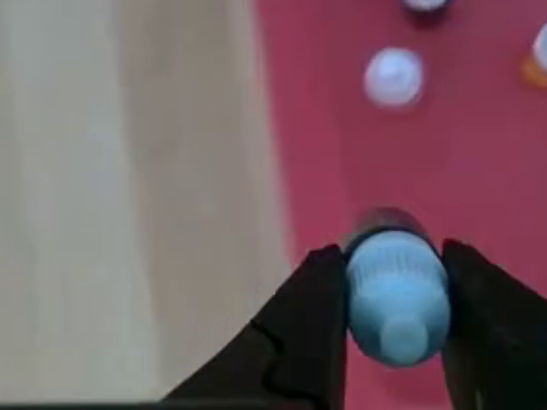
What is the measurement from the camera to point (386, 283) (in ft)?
0.28

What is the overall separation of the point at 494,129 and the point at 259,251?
9.8cm

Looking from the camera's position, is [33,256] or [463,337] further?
[33,256]

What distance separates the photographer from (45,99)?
26.0 cm

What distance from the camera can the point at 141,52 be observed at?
0.25m

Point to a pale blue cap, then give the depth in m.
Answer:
(393,295), 0.084 m

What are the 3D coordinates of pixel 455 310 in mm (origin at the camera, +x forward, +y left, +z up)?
(87, -26, -15)

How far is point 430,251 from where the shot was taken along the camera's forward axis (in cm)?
9.3

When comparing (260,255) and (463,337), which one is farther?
(260,255)

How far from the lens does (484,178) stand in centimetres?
22.0

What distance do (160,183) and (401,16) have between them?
0.370ft

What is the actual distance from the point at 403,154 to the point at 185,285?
0.321 feet

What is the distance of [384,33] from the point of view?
0.741 ft

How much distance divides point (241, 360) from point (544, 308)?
0.126ft

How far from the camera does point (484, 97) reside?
0.716 ft

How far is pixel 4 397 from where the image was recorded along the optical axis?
269 millimetres

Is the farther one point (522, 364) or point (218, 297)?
point (218, 297)

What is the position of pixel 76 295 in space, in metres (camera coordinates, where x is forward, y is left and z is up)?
(0.260, 0.078, -0.036)
